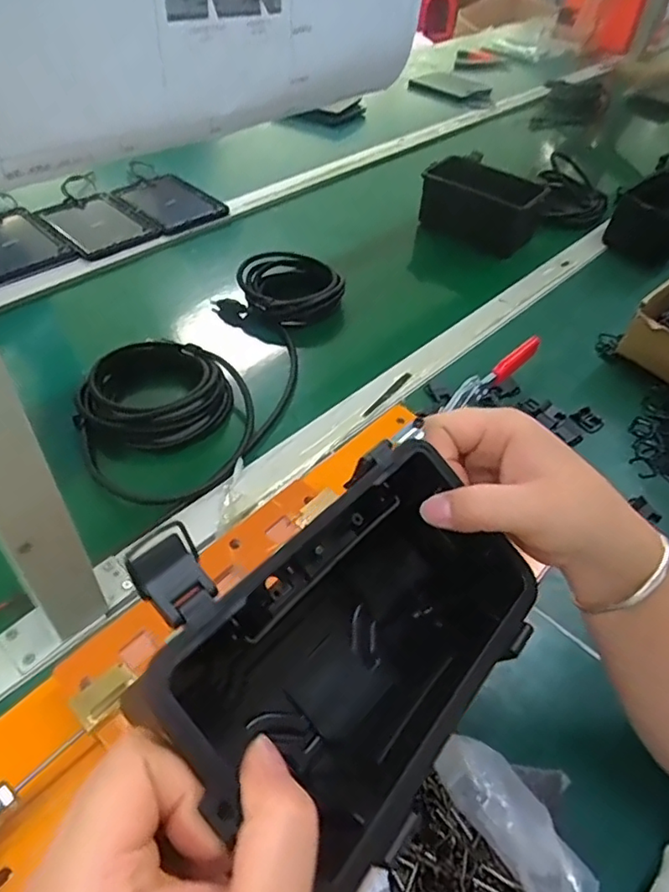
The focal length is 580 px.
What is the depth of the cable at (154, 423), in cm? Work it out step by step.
Edge pixels: (74, 422), (254, 422)
Actual size ≈ 18.0 cm
Apparent size = 254 − 74 = 180 px
Distance = focal length × actual size / apparent size = 580 × 18.0 / 180 = 58.0 cm
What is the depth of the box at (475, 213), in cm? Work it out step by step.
Edge pixels: (421, 175), (540, 221)
Actual size ≈ 19.0 cm
Apparent size = √((540 − 421)² + (221 − 175)²) = 128 px
Distance = focal length × actual size / apparent size = 580 × 19.0 / 128 = 86.1 cm
